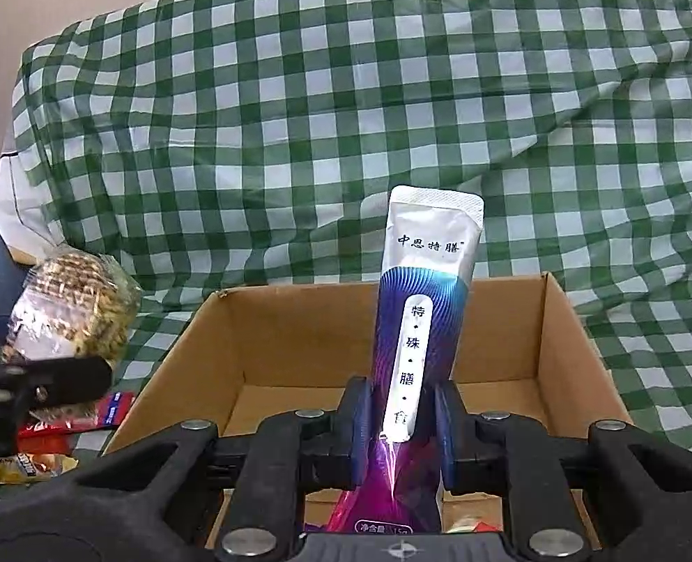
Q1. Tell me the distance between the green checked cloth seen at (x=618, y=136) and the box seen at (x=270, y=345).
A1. roughly 49.5 cm

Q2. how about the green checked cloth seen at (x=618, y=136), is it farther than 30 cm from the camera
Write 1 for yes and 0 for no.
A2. 1

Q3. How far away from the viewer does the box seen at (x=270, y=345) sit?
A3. roughly 45.3 cm

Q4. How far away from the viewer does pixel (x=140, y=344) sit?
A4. roughly 60.0 cm

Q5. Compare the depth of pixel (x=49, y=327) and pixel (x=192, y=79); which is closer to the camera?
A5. pixel (x=49, y=327)

